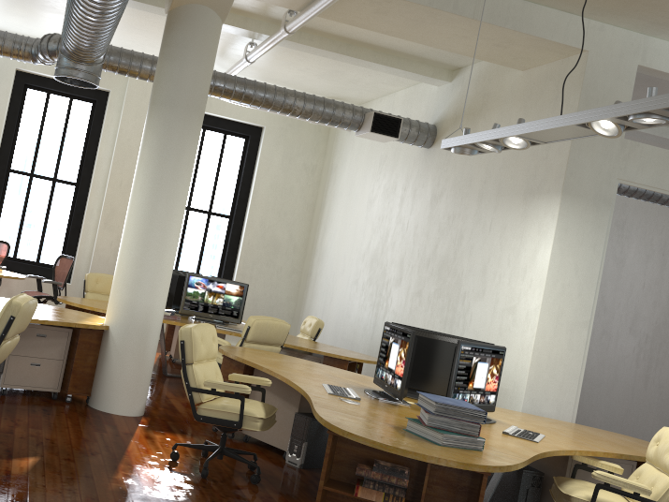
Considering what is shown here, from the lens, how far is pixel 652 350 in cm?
1360

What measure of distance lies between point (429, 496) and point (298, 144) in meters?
10.3

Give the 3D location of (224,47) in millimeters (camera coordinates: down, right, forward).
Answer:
(-2835, -1529, 11413)

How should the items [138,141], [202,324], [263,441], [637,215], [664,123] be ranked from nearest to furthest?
[664,123] < [202,324] < [263,441] < [138,141] < [637,215]

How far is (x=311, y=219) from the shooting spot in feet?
48.3

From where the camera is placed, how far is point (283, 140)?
1449 cm

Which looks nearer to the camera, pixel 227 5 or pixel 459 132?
pixel 227 5

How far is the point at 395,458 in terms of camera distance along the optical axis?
16.2 ft

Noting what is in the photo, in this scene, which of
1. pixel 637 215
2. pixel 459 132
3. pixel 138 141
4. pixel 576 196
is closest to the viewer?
pixel 576 196

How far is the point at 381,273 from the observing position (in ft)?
38.2

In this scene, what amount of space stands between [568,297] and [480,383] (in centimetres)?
231

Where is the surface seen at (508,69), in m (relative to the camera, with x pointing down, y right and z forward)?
(-2.01, 1.89, 9.60)

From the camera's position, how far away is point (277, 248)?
14512 millimetres

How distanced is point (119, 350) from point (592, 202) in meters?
4.67

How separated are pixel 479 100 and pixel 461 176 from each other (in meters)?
0.90

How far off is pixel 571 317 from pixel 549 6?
9.57 ft

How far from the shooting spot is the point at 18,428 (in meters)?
5.84

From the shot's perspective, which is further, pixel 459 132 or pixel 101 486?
pixel 459 132

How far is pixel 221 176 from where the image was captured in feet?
73.7

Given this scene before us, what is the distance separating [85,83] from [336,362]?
4.25m

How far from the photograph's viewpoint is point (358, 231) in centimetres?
1266

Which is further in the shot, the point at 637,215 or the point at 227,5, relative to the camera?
the point at 637,215

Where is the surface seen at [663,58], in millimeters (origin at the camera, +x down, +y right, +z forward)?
(-1860, 3119, 8618)
